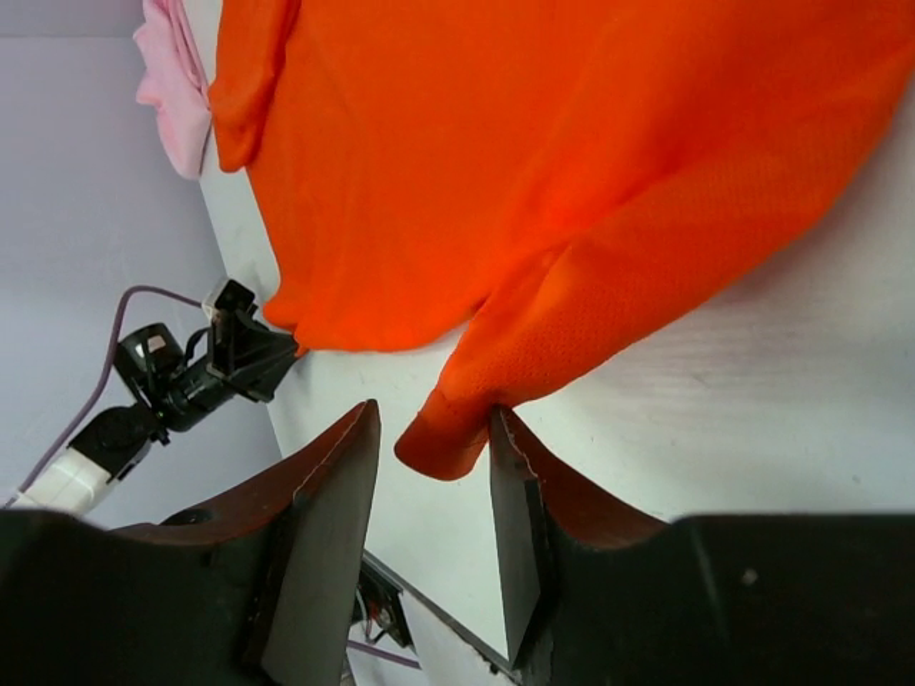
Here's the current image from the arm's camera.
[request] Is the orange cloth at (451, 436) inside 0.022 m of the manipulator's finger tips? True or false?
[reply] true
